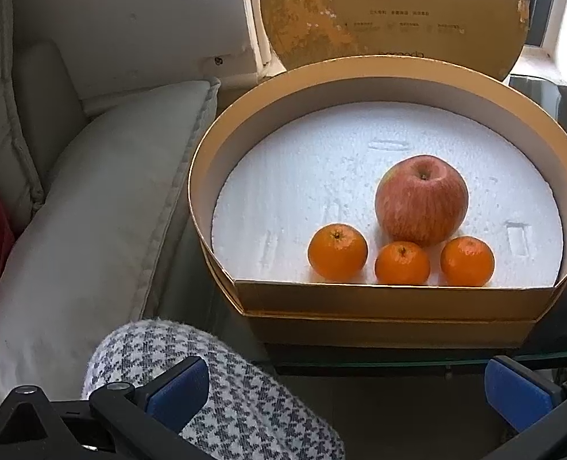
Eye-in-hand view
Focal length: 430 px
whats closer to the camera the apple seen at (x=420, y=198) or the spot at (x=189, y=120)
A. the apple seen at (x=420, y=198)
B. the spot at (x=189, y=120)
A. the apple seen at (x=420, y=198)

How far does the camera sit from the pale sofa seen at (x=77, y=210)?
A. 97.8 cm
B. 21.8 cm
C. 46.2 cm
C. 46.2 cm

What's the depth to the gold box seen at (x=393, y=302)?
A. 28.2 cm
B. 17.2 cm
A. 28.2 cm

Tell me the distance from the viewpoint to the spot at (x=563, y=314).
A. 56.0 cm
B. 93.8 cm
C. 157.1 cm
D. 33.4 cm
D. 33.4 cm

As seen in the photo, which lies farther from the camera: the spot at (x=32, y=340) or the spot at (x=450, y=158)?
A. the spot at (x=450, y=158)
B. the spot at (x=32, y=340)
A. the spot at (x=450, y=158)

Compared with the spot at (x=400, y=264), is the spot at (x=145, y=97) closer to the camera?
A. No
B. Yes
A. No

